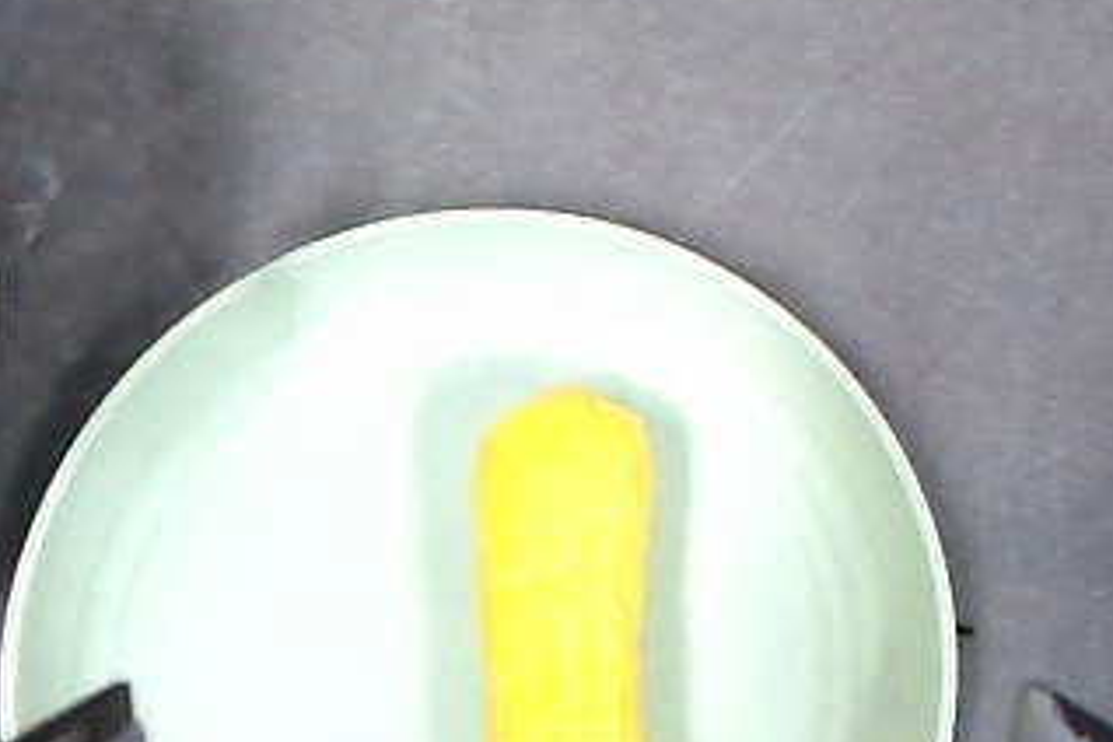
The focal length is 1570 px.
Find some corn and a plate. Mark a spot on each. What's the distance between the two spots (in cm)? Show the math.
Corn: pixel (572, 722), depth ≈ 31.6 cm
Plate: pixel (239, 635), depth ≈ 35.9 cm
Gap in the image plane ≈ 7.7 cm
Depth gap = 35.9 − 31.6 = 4.3 cm
Total distance = √(gap in the image plane² + depth gap²) = √(7.7² + 4.3²) = 8.8 cm
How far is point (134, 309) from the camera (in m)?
0.39
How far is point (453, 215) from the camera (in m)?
0.37
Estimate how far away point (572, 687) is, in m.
0.32
